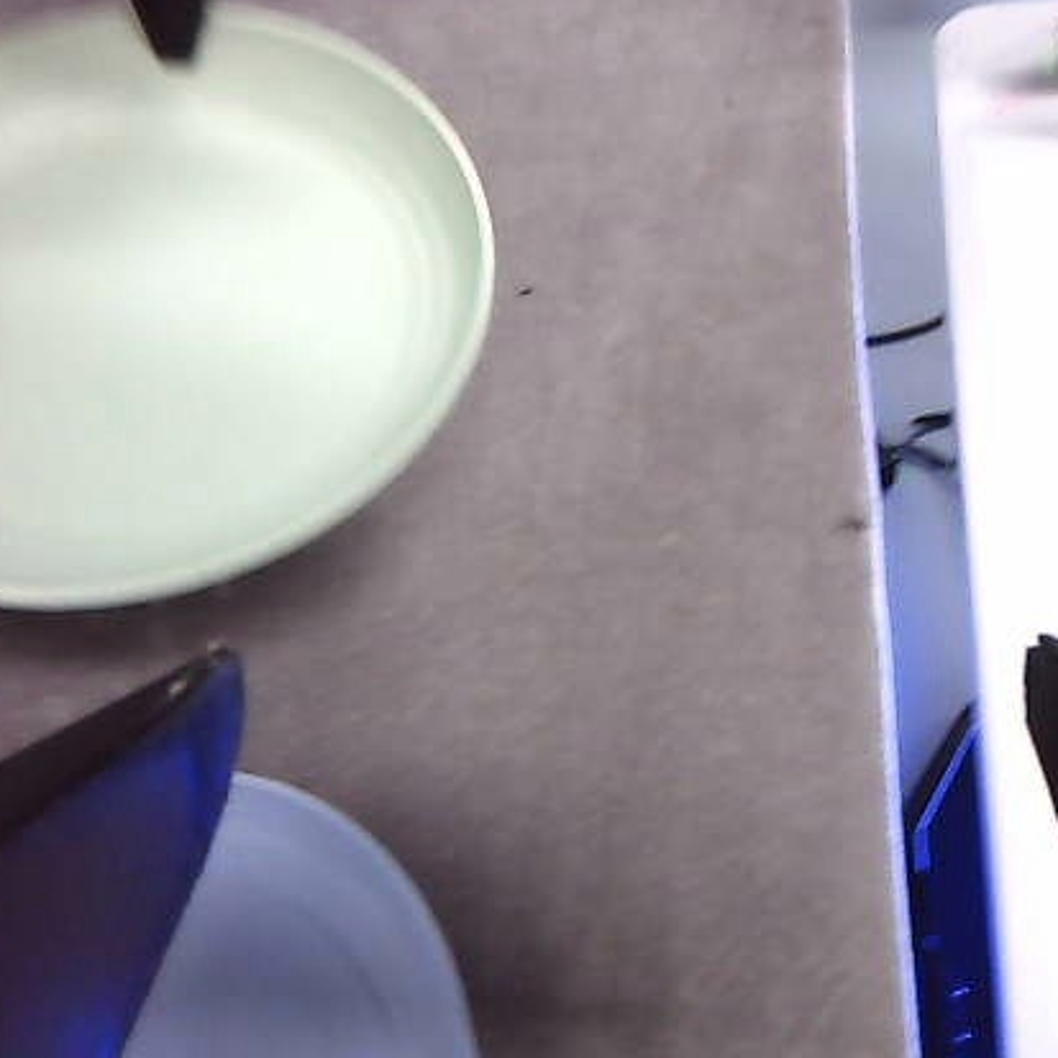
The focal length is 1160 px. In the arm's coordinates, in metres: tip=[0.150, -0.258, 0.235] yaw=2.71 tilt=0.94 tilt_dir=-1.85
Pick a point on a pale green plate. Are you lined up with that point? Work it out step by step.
Pale green plate: pixel (142, 316)
Where the gripper would land if it went straight down: (810, 978)
Error right in the picture ≈ -0.183 m
Error up in the picture ≈ 0.183 m
Picture right, in the arm's axes = (cos(yaw), sin(yaw)) = (cos(2.71), sin(2.71)) = (-0.908, 0.418)
Picture up, in the arm's axes = (-sin(yaw), cos(yaw)) = (-0.418, -0.908)
Move = error right * picture right + error up * picture up = -0.183 * (-0.908, 0.418) + 0.183 * (-0.418, -0.908) = (0.090, -0.243) m
Goal = tip + move = (0.150, -0.258) + (0.090, -0.243) = (0.240, -0.501) m
Distance to move = sqrt(0.090^2 + (-0.243)^2) = 0.259 m
Lined up (within 0.02 m)? 0.259 >= 0.02, so no
